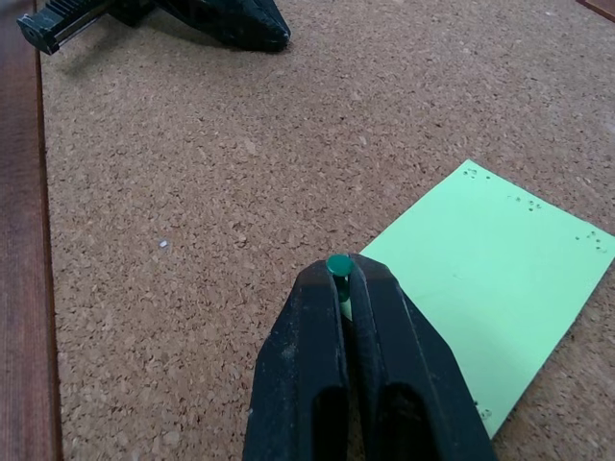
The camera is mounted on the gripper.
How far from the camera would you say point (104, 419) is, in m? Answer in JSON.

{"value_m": 0.088}

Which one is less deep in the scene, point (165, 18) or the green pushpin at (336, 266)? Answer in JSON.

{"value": "green pushpin at (336, 266)"}

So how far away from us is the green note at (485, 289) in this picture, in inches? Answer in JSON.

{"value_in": 4.1}

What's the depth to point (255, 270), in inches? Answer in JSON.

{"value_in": 4.3}

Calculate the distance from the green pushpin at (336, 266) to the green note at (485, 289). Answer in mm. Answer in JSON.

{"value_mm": 45}

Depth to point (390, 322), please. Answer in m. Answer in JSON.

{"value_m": 0.070}

